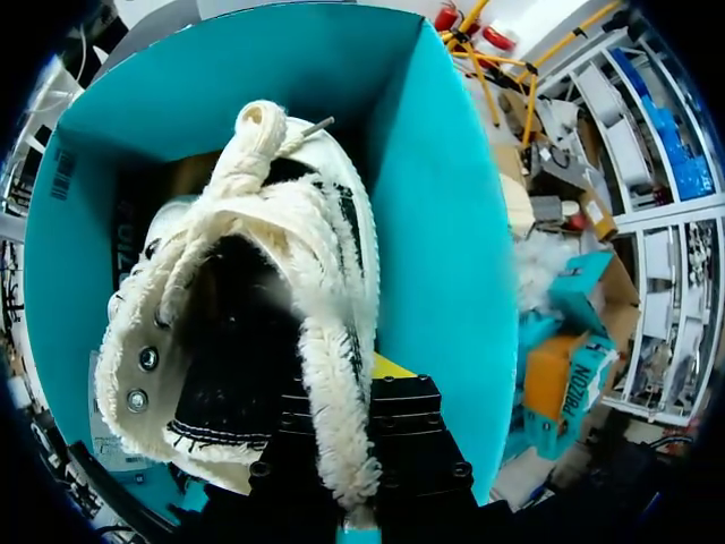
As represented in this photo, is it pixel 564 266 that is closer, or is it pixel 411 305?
pixel 411 305

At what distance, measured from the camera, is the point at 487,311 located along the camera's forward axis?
0.276 ft

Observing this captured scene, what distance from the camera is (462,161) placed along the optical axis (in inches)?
3.44

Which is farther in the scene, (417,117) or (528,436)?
(528,436)

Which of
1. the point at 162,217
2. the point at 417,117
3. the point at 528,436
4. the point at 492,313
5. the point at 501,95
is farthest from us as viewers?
the point at 501,95

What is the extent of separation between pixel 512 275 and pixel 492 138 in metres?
1.568

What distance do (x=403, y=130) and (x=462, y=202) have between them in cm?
6.7

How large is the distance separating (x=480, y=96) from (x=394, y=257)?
5.797 feet

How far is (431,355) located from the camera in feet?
0.406

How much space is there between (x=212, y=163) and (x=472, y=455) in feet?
0.992

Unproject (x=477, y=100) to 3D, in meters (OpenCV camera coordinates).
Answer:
(0.765, -1.145, 1.192)

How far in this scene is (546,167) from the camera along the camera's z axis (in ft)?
2.871

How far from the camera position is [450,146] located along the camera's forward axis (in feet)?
0.303

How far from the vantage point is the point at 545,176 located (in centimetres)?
90.6

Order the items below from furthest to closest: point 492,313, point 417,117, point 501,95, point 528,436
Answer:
1. point 501,95
2. point 528,436
3. point 417,117
4. point 492,313

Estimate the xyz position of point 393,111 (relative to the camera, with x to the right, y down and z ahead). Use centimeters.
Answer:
(1.9, -10.5, 13.4)

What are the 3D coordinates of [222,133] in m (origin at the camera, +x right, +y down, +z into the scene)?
(-0.127, -0.122, 0.162)

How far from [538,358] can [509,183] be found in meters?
0.863

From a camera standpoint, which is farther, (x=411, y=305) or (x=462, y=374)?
(x=411, y=305)

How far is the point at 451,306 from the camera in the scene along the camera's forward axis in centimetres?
10.6

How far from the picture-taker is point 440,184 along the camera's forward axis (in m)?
0.104

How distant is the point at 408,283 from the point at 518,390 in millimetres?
1364

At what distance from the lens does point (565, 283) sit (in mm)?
873
